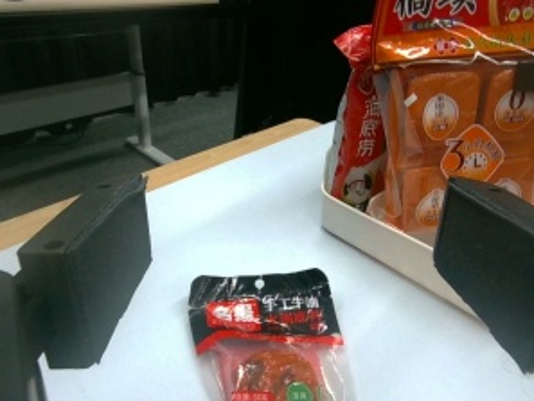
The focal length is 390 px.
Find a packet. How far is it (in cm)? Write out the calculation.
Position in the image: (267, 335)
Opposite edges: (213, 362), (341, 344)
Span in pixels = sqrt((341 - 213)^2 + (362 - 344)^2) = 129 px
Actual span ≈ 10.0 cm
Depth = focal length * actual span / span in pixels = 390 * 10.0 / 129 = 30.2 cm
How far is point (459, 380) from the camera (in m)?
0.29
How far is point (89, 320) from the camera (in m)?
0.07
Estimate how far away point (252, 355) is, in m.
0.28
